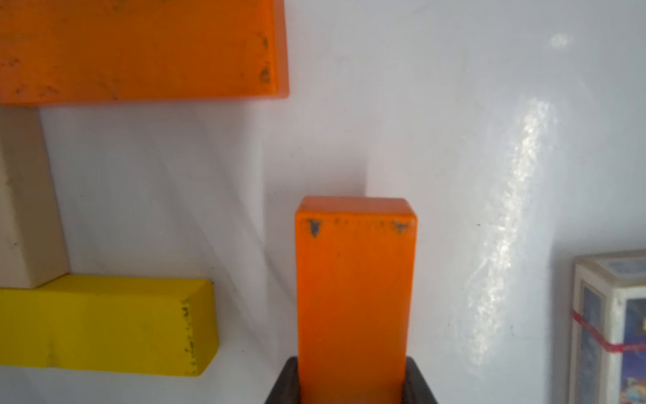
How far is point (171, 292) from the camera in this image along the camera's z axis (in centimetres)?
11.0

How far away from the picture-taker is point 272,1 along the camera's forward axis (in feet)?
0.271

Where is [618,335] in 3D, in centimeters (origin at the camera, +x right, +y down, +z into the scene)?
(8.7, 3.7, 8.1)

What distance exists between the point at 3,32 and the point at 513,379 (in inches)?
7.73

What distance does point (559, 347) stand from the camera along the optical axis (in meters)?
0.102

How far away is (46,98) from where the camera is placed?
0.098 metres

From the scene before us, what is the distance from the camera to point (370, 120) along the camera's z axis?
9.7 centimetres

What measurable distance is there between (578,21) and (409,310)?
0.302 feet

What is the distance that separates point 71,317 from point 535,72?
17.1cm

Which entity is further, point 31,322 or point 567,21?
point 31,322

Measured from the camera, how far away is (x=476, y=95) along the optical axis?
0.297ft

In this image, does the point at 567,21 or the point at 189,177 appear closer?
the point at 567,21

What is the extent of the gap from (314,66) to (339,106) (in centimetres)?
1.4

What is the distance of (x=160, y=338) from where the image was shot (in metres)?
0.109

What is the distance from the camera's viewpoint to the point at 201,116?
106mm

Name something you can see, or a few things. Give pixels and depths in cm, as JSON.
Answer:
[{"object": "held orange plank", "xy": [355, 296], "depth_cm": 7.2}, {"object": "laid orange plank", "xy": [129, 41], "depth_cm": 9.0}, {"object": "yellow plank", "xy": [86, 325], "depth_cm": 11.3}]

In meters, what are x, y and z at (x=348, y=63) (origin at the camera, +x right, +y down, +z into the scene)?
(0.008, -0.041, 0.095)

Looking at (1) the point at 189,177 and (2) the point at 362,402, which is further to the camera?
(1) the point at 189,177
